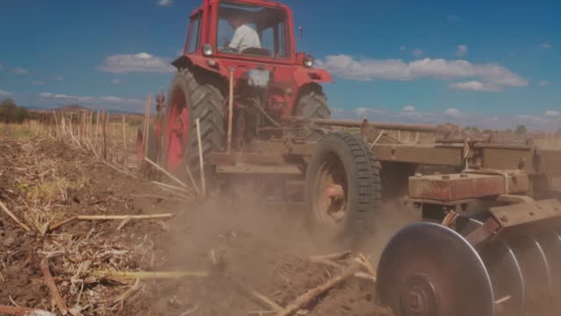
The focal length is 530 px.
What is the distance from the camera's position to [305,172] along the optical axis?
5.35m

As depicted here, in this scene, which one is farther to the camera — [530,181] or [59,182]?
[59,182]

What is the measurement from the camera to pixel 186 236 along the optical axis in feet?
13.9

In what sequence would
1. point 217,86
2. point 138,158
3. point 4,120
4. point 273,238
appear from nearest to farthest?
1. point 273,238
2. point 217,86
3. point 138,158
4. point 4,120

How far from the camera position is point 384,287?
3217 millimetres

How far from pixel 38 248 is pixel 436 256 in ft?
8.46

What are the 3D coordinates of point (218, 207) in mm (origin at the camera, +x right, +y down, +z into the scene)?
(-614, 511, 5706)

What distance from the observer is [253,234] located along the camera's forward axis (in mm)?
4690

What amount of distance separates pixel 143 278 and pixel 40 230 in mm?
1184

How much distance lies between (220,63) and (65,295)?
13.0ft

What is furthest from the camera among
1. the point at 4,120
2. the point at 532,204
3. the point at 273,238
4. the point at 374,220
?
the point at 4,120

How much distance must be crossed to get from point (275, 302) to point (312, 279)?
0.41 meters

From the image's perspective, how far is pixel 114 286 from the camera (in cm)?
328

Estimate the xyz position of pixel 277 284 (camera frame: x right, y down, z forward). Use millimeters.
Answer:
(-4, 787, 3403)

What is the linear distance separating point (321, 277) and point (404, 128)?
1684 mm

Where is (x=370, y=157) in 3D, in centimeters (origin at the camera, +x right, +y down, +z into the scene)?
(70, -1, 403)

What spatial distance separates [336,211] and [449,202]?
1699mm

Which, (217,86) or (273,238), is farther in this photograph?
(217,86)

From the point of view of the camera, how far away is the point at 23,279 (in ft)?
10.8

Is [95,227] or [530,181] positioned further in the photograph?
[95,227]

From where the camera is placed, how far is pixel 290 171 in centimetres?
536

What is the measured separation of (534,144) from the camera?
3.63 meters

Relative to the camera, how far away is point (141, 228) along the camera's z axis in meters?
4.35
